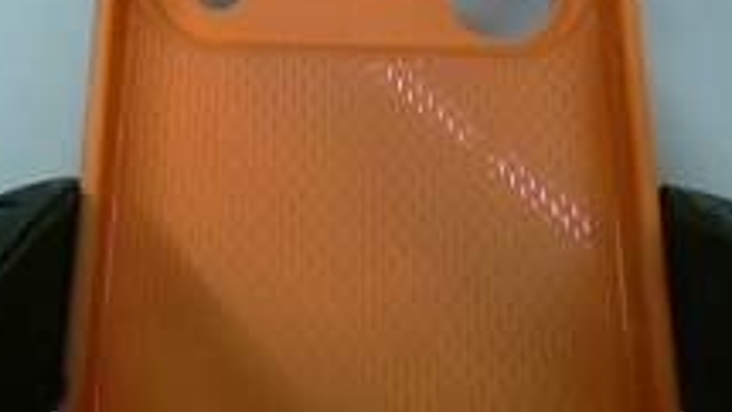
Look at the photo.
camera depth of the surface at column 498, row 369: 3.4 inches
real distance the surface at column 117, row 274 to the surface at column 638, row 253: 2.3 inches
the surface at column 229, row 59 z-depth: 3.6 inches
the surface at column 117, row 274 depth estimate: 3.3 inches
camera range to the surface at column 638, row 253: 3.4 inches
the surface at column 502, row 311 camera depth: 3.4 inches
